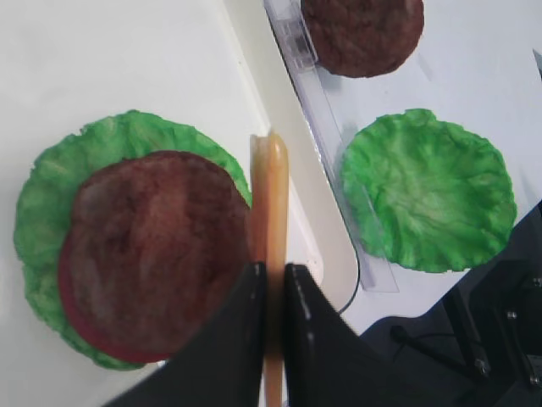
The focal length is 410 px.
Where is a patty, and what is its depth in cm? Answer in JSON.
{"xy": [155, 253], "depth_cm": 17.9}
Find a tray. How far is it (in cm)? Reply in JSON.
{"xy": [198, 64], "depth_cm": 25.2}
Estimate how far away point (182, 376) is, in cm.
6.6
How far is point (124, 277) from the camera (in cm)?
16.9
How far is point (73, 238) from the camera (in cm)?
16.4
